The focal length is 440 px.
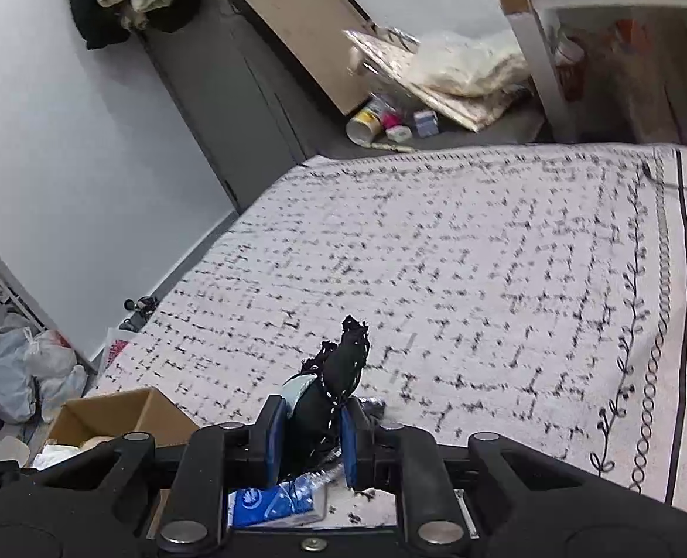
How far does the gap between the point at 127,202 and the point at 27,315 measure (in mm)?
617

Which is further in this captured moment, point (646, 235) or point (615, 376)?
point (646, 235)

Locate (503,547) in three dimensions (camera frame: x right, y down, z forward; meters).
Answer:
(0.023, 0.037, 0.050)

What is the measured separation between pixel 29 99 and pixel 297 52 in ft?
3.349

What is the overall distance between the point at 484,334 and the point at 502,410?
0.272 feet

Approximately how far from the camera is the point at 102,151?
1.405 meters

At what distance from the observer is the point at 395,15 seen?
1.017 metres

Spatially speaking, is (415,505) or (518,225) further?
(518,225)

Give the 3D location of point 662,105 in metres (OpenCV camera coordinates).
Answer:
(0.651, -0.357, 0.659)

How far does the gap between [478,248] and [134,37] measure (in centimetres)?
165.8

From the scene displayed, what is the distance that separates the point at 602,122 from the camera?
2.477 feet

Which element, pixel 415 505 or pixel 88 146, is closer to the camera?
pixel 415 505

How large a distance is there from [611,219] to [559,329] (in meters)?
0.167

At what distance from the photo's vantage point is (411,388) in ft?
1.166

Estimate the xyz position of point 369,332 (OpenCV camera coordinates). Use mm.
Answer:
(26, 52, 428)

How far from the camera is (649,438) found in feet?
0.783

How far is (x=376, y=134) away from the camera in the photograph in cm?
92.8

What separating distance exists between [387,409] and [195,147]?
5.536ft

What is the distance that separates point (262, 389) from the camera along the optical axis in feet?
1.408

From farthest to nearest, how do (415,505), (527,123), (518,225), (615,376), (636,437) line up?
(527,123), (518,225), (615,376), (636,437), (415,505)

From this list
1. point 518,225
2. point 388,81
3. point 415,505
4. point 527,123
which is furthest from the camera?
point 388,81

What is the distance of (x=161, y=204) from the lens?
164.5 centimetres

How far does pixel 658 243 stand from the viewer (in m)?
0.357
